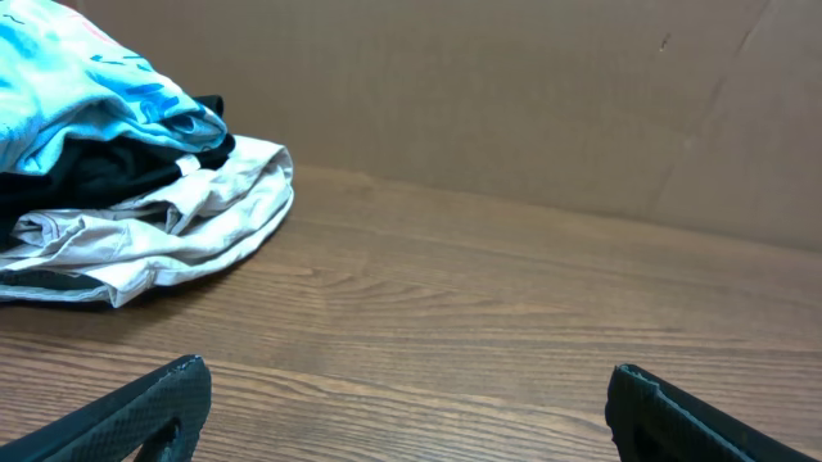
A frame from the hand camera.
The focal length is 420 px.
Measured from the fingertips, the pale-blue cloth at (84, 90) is 30.0 centimeters away.
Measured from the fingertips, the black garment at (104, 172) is 29.0 centimeters away.
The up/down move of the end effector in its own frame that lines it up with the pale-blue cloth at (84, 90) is 3.7 centimeters up.
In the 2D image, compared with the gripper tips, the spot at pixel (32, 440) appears lower.
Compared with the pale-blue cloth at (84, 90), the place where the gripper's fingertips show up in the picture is lower.
